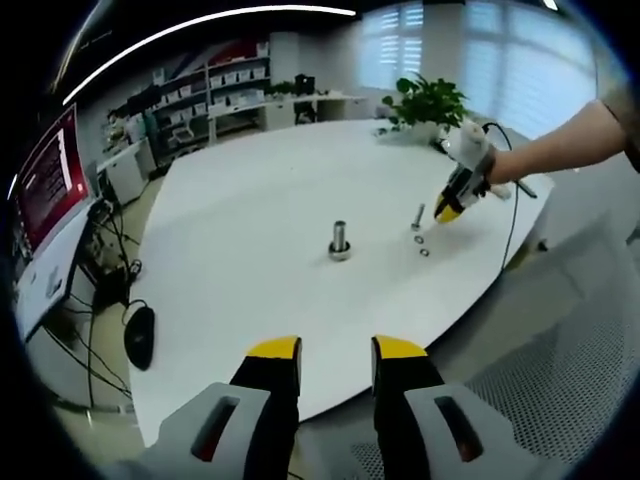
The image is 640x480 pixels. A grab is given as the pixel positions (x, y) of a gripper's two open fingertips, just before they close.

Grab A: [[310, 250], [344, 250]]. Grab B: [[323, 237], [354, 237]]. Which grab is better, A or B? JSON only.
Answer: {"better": "B", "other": "misses"}

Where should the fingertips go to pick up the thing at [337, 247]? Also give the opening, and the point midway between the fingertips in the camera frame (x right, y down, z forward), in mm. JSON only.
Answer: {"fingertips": [[329, 239], [349, 238]], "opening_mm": 32, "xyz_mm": [10, -8, 341]}

